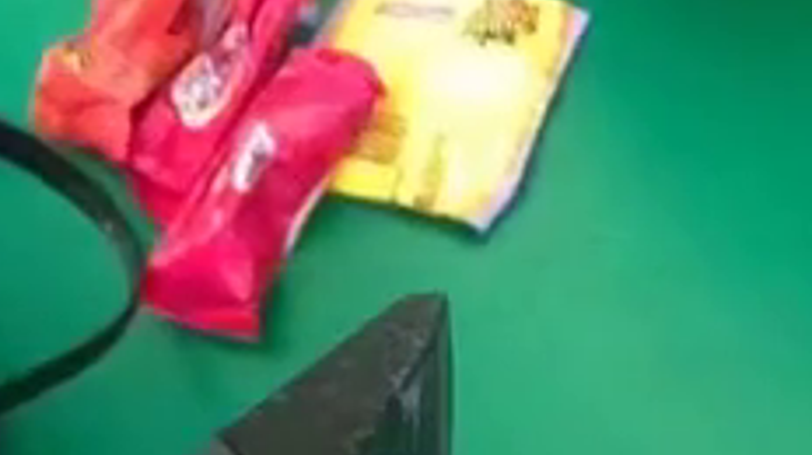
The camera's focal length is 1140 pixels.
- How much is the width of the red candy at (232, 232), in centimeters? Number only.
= 2.8
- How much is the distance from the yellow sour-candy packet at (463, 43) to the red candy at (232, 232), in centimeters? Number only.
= 8.8
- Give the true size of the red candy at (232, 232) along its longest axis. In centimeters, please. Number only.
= 8.6
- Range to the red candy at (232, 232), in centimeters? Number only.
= 29.7
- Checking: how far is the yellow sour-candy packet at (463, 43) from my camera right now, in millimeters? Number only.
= 337
